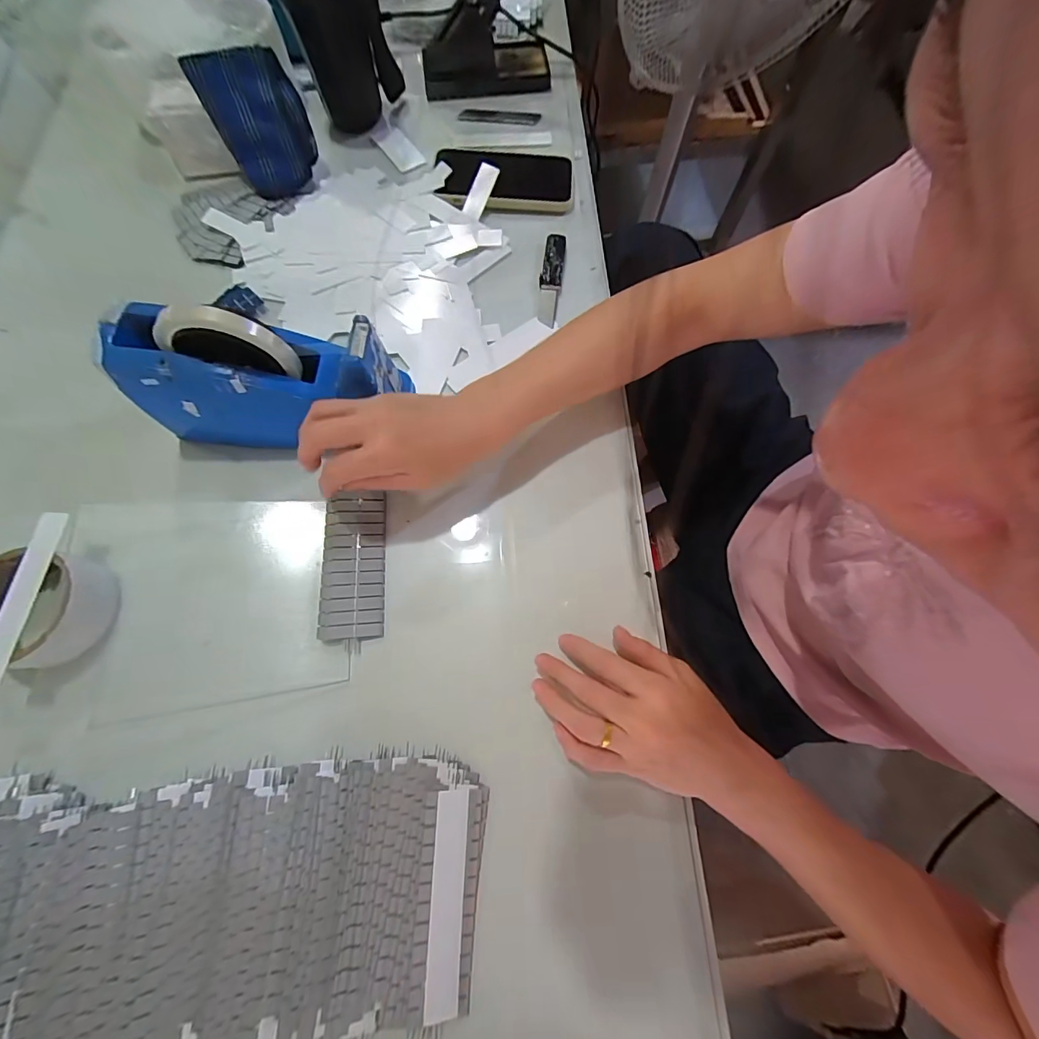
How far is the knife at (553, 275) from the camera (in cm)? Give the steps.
Opposite edges: (557, 234), (544, 325)
Actual size across the line of sight ≈ 9.7 cm
Size in pixels = √((557 - 544)² + (325 - 234)²) = 92 px
Focal length ≈ 440 px
Distance from the camera = focal length · actual size / size in pixels = 440 · 9.7 / 92 = 46.4 cm
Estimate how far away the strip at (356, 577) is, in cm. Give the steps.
Opposite edges: (355, 492), (349, 642)
Actual size across the line of sight ≈ 12.5 cm
Size in pixels = √((355 - 349)² + (642 - 492)²) = 150 px
Distance from the camera = focal length · actual size / size in pixels = 440 · 12.5 / 150 = 36.7 cm
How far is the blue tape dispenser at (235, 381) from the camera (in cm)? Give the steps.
Opposite edges: (98, 363), (413, 383)
Actual size across the line of sight ≈ 25.6 cm
Size in pixels = √((413 - 98)² + (383 - 363)²) = 316 px
Distance from the camera = focal length · actual size / size in pixels = 440 · 25.6 / 316 = 35.6 cm
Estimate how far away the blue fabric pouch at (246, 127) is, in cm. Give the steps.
Opposite edges: (220, 49), (302, 191)
Actual size across the line of sight ≈ 17.3 cm
Size in pixels = √((302 - 220)² + (191 - 49)²) = 164 px
Distance from the camera = focal length · actual size / size in pixels = 440 · 17.3 / 164 = 46.4 cm
